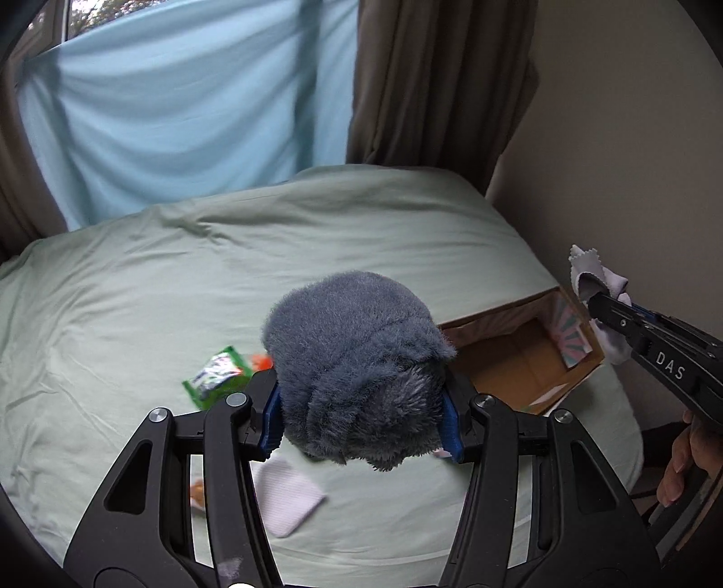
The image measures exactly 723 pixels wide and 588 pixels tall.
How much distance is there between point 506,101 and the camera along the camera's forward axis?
2.277 ft

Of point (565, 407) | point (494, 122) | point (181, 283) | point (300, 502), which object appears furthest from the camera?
point (494, 122)

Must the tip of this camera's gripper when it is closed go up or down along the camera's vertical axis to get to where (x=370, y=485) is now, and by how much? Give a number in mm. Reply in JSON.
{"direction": "down", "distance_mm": 244}

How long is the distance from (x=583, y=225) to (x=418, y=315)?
816 mm

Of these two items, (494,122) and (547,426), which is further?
(494,122)

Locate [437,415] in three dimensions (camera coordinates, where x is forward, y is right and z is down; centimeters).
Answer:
(8.6, 2.6, 4.8)

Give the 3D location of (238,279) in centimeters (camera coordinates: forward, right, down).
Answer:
(49.8, -23.7, 0.3)

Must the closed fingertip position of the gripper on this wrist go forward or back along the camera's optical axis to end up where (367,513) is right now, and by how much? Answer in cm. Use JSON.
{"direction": "forward", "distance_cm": 13.9}

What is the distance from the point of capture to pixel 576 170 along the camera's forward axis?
58.2 centimetres

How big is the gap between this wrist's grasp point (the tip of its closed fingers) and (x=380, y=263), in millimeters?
434

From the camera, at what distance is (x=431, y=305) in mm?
504

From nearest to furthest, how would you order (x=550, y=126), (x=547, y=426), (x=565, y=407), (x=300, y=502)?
(x=547, y=426)
(x=300, y=502)
(x=565, y=407)
(x=550, y=126)

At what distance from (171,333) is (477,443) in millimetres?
502

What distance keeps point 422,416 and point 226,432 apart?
0.061 meters

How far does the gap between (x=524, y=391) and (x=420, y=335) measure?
437 mm

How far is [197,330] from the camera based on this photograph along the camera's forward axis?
0.416 m

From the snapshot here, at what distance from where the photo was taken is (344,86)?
76.4cm

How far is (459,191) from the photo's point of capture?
742mm

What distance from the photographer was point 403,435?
8.5 cm

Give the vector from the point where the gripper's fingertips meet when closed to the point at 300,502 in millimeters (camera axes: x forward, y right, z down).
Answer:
(140, -81, 259)

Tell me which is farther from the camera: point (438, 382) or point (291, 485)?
point (291, 485)

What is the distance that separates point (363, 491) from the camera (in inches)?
11.49

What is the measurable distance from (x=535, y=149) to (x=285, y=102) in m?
0.822

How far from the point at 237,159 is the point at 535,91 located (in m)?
1.030

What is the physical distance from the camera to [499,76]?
0.660 meters

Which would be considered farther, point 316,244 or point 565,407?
point 316,244

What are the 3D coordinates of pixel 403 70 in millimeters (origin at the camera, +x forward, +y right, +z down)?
(566, 107, -536)
